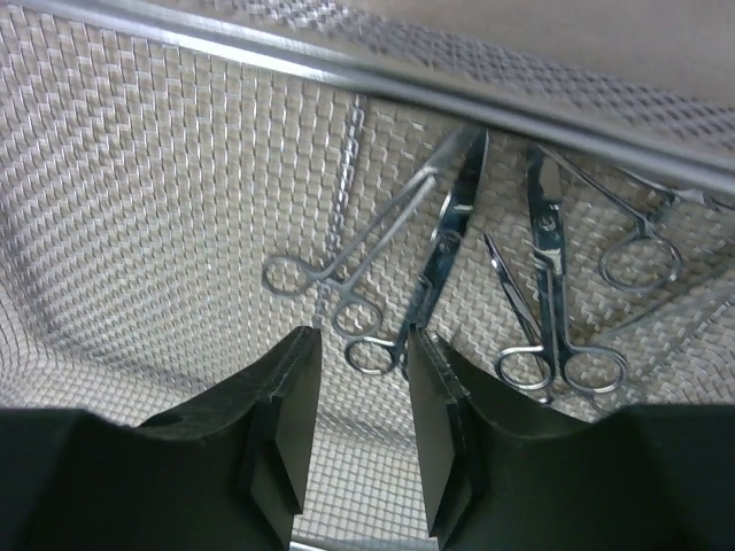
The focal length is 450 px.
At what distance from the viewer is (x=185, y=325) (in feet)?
0.775

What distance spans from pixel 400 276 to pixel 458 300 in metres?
0.026

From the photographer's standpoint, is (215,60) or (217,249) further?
(217,249)

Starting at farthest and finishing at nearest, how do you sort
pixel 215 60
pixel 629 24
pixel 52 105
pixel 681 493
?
pixel 52 105, pixel 215 60, pixel 629 24, pixel 681 493

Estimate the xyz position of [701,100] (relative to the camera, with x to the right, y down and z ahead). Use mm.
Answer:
(93, -48, 124)

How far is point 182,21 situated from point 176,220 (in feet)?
0.265

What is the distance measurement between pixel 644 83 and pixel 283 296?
15.5 cm

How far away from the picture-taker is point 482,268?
0.571 feet

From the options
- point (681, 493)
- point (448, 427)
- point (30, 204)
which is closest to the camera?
point (681, 493)

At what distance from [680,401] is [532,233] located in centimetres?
11.6

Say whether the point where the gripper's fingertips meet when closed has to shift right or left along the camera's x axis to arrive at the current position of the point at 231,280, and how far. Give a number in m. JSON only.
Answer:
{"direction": "left", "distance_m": 0.059}

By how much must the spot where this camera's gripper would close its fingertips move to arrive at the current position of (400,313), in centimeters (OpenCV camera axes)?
(1.8, -0.1, 5.0)

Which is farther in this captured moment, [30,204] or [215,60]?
[30,204]

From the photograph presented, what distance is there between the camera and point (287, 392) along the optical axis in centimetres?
9.1

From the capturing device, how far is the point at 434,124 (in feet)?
0.467

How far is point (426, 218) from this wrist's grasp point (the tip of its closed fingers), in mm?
49

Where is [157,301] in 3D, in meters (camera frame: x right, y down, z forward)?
(-0.104, 0.014, 0.227)

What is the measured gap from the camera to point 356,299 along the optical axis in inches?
7.78

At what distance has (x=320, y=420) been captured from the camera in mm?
275

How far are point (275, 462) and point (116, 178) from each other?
0.149m

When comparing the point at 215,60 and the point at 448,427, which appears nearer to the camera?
the point at 448,427

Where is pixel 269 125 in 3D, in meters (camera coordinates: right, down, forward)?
(-0.033, -0.050, 0.153)

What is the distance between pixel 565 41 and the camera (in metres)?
0.121

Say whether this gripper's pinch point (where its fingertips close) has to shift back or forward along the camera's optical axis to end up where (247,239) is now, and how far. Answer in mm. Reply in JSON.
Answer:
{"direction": "forward", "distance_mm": 41}

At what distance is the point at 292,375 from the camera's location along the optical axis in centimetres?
9.8

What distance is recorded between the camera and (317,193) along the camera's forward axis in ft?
0.549

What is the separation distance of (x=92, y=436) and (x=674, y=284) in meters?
0.185
